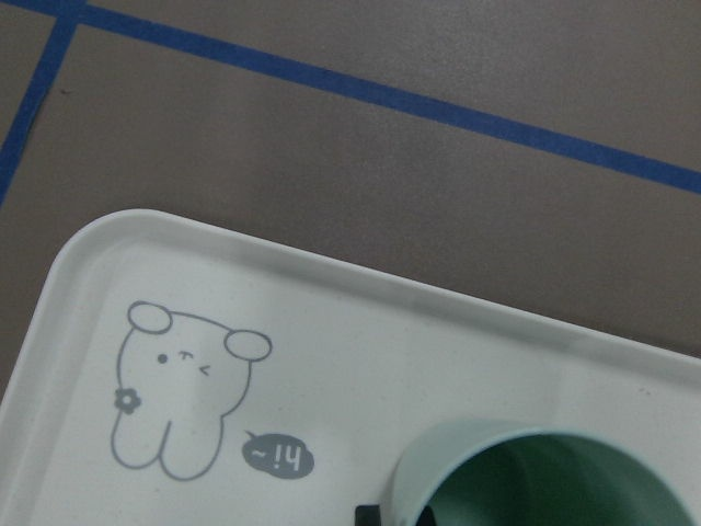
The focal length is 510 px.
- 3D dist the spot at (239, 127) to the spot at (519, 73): 128 mm
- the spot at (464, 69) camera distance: 229 mm
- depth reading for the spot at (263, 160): 218 mm
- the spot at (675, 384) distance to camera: 207 mm
